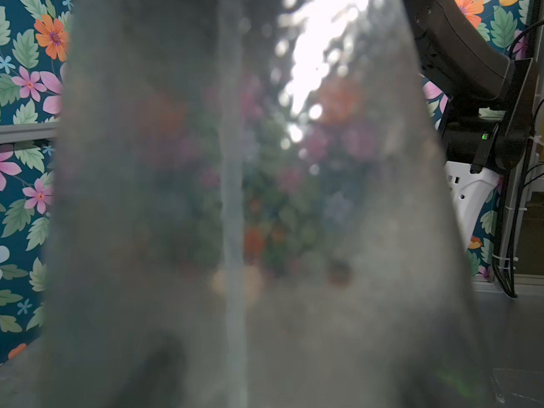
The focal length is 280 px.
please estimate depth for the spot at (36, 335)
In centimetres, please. 68.0 cm
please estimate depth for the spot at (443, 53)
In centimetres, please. 28.0 cm
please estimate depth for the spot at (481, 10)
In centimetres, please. 55.4 cm
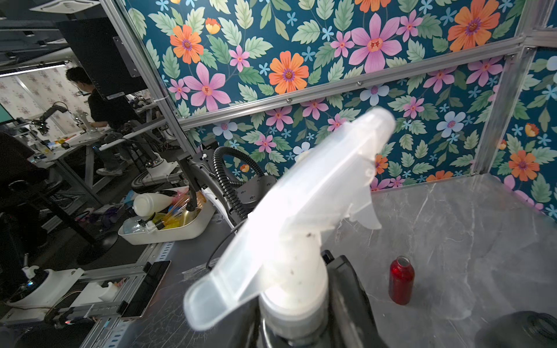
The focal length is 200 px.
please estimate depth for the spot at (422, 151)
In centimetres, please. 70.4 cm
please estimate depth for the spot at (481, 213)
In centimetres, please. 58.0 cm
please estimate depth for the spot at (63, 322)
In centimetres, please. 60.6 cm
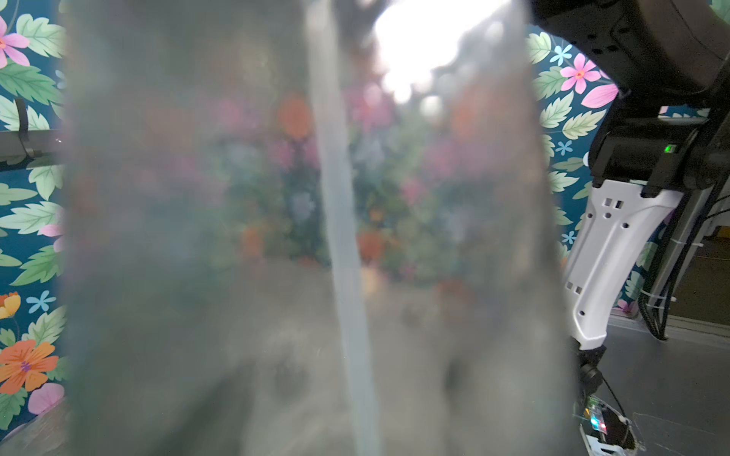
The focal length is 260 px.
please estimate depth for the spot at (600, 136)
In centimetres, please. 29.2 cm
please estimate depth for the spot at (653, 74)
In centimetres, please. 21.5 cm
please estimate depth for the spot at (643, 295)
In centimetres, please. 56.0 cm
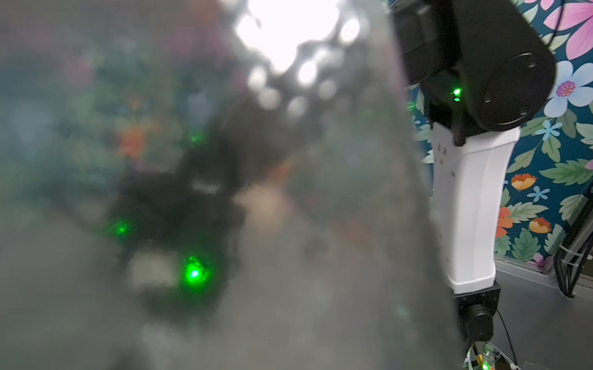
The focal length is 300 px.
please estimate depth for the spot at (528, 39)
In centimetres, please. 21.2 cm
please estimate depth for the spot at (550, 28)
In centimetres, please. 53.6 cm
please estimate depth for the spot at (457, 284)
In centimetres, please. 33.8 cm
